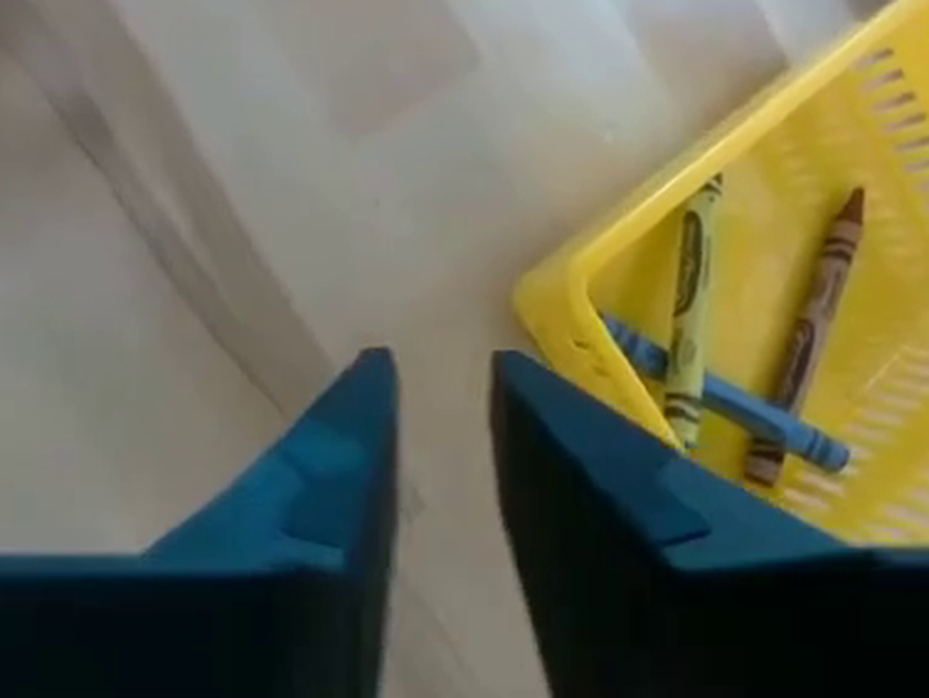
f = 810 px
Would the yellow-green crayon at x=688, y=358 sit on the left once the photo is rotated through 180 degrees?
yes

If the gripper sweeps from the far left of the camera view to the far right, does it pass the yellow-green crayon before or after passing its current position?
after

